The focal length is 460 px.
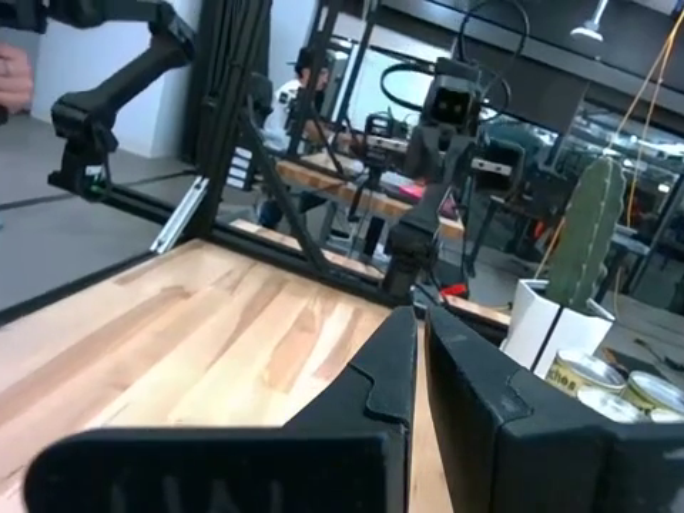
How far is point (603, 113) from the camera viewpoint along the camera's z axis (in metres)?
4.441

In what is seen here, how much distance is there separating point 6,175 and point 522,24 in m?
4.438

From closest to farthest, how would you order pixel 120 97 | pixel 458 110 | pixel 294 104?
pixel 458 110 → pixel 120 97 → pixel 294 104

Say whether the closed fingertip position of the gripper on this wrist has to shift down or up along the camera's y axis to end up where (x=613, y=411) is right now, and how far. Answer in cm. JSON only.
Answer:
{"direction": "down", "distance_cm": 10.5}

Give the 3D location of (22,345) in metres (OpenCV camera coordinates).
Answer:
(-0.290, 0.081, 0.450)

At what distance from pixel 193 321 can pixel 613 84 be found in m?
5.065

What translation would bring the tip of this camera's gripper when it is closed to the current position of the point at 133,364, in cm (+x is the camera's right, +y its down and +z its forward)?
(-22.1, 8.6, 36.2)

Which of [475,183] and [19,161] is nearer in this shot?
[475,183]

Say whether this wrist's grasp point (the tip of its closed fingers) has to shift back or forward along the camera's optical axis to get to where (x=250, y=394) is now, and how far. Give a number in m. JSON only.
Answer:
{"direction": "forward", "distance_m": 0.370}

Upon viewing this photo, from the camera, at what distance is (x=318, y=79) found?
2.497m

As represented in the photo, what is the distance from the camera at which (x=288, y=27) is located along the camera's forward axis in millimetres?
4395

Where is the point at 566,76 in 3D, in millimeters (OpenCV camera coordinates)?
(2223, -1788, 4408)

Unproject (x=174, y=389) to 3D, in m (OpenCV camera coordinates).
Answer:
(-0.155, 0.125, 0.451)

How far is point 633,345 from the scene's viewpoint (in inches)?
151.27

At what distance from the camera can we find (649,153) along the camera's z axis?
14.809 feet

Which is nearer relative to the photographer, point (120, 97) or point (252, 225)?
point (120, 97)

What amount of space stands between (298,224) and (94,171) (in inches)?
15.22

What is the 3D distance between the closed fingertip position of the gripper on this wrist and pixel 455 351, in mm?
28

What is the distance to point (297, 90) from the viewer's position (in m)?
2.516

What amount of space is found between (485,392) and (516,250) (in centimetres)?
496.6

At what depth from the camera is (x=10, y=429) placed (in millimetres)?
360

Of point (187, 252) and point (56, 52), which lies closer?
point (187, 252)

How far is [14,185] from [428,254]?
10.694ft

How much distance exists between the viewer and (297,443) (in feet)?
0.118

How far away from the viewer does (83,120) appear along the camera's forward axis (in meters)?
0.815

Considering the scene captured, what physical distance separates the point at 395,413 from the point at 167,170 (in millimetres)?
5004

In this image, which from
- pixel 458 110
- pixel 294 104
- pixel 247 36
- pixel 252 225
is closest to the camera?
pixel 458 110
